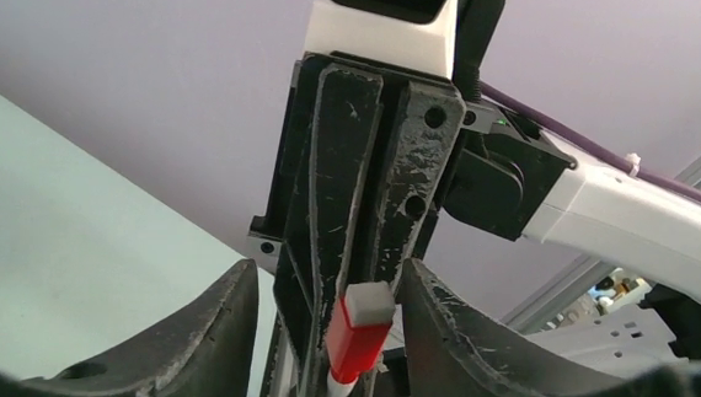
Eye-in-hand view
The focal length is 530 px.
How far back from the lens is the point at (191,19)? Give it in m.
0.590
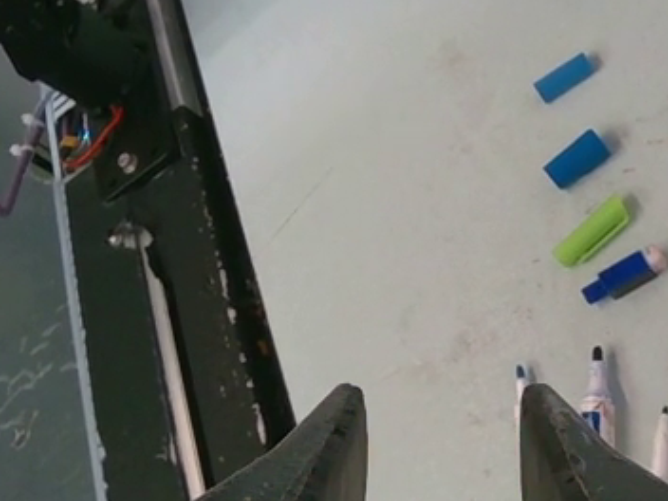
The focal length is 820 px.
How far back from the lens is the point at (448,372)? Give it in m.
0.406
